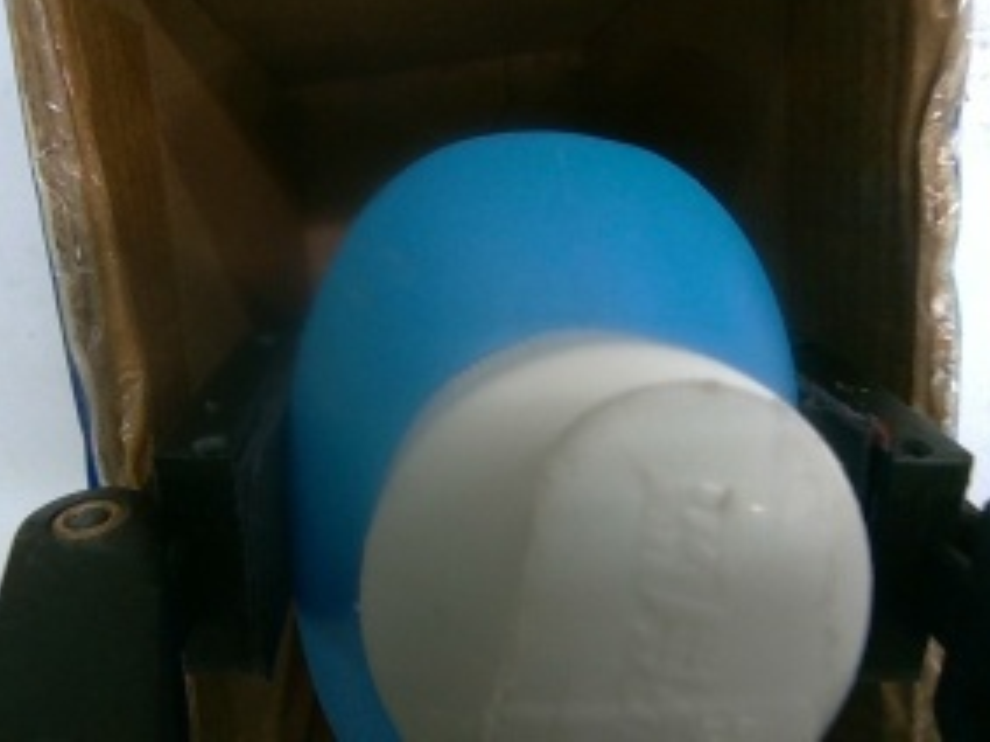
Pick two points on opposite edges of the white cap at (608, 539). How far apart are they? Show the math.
Actual span ≈ 3.9 cm
Edges: (369, 539), (865, 539)
Apparent span = 865 - 369 = 496 px
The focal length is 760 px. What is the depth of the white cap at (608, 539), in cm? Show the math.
Depth = focal length * actual span / apparent span = 760 * 3.9 / 496 = 6.0 cm
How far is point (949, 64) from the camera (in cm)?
8.3
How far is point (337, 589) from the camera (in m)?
0.077
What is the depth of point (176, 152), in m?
0.113
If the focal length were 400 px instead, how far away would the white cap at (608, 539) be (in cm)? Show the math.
Depth = focal length * actual span / apparent span = 400 * 3.9 / 496 = 3.1 cm
